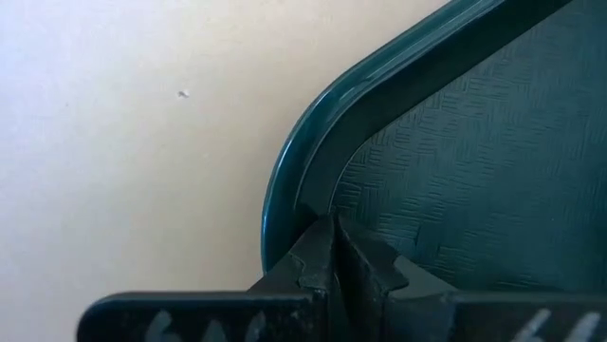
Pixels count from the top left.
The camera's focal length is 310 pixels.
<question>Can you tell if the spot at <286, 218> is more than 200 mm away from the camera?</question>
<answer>no</answer>
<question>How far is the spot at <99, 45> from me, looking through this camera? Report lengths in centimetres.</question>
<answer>11.8 cm</answer>
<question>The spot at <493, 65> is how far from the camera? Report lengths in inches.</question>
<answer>4.6 in</answer>
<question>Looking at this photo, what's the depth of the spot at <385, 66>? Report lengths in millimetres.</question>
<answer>105 mm</answer>
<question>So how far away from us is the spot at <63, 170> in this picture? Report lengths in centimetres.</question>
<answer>11.7 cm</answer>
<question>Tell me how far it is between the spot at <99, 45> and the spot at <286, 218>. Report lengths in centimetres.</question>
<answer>9.9 cm</answer>
